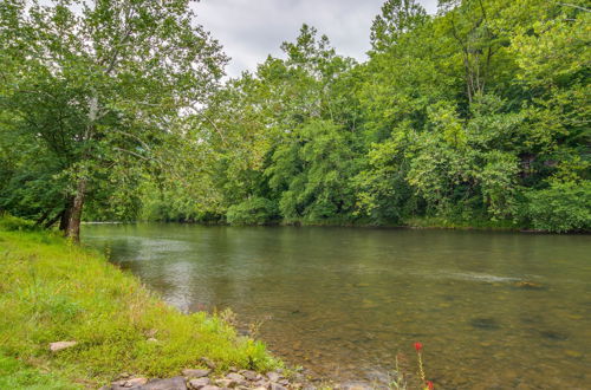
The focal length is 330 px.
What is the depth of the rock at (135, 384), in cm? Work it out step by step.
Opposite edges: (120, 386), (146, 378)
Actual size ~ 32.5 cm
Size in pixels = sqrt((146 - 120)**2 + (386 - 378)**2) = 27 px
Distance from the camera = focal length * actual size / size in pixels = 330 * 32.5 / 27 = 397.2 cm
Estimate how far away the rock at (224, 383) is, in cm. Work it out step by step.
Opposite edges: (215, 381), (235, 384)
Actual size ~ 26.6 cm
Size in pixels = sqrt((235 - 215)**2 + (384 - 381)**2) = 20 px
Distance from the camera = focal length * actual size / size in pixels = 330 * 26.6 / 20 = 438.9 cm
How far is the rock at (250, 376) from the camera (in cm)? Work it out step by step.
Opposite edges: (240, 373), (258, 375)
Actual size ~ 25.3 cm
Size in pixels = sqrt((258 - 240)**2 + (375 - 373)**2) = 18 px
Distance from the camera = focal length * actual size / size in pixels = 330 * 25.3 / 18 = 463.8 cm
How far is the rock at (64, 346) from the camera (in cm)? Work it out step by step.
Opposite edges: (48, 348), (77, 343)
Actual size ~ 39.3 cm
Size in pixels = sqrt((77 - 48)**2 + (348 - 343)**2) = 29 px
Distance from the camera = focal length * actual size / size in pixels = 330 * 39.3 / 29 = 447.2 cm
